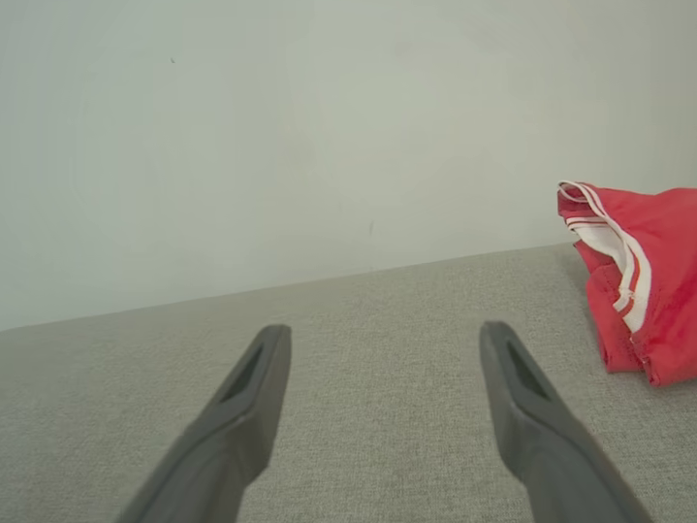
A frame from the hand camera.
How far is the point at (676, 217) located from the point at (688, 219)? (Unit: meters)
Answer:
~0.008 m
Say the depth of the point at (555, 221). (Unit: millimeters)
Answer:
Roughly 589 mm from the viewpoint.
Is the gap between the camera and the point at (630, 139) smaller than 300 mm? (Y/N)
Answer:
N
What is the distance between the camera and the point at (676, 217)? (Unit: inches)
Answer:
About 10.7 in from the camera.
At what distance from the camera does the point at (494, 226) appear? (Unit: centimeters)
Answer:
The depth is 60.7 cm.
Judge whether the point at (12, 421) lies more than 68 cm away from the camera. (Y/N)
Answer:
N
